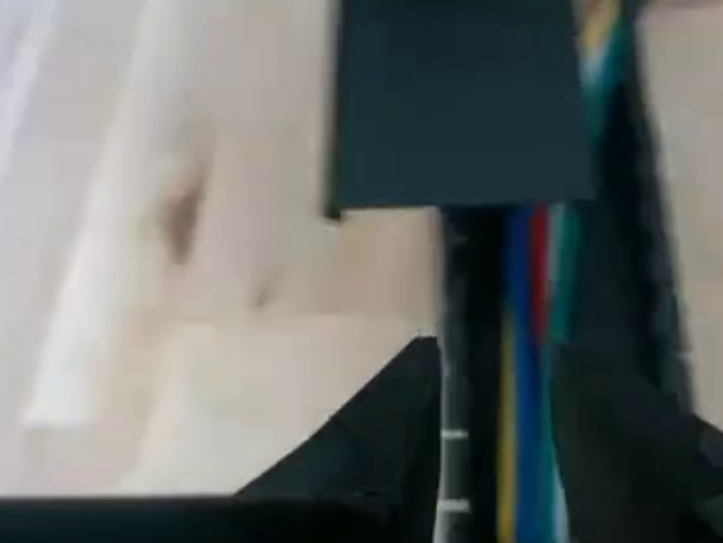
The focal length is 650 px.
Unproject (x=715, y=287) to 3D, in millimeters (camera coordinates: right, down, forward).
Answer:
(103, 5, 177)

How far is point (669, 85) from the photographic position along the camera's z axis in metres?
0.202

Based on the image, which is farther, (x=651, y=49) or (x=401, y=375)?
(x=651, y=49)

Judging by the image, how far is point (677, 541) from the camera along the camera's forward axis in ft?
0.197

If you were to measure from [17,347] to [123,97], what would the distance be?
103 mm

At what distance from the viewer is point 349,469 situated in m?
0.065

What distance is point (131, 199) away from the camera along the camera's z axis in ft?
0.820

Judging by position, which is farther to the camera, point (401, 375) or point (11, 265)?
point (11, 265)

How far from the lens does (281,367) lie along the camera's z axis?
209 mm

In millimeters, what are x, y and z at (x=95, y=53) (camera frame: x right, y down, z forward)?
(-109, -91, 282)

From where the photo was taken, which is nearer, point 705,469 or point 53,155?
point 705,469

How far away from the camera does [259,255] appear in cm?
22.6

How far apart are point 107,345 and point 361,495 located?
0.630ft

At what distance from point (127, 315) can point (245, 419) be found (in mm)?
60

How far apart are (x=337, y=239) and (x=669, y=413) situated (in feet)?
0.507

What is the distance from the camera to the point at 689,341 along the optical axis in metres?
0.175

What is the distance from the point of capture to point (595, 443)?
0.081m
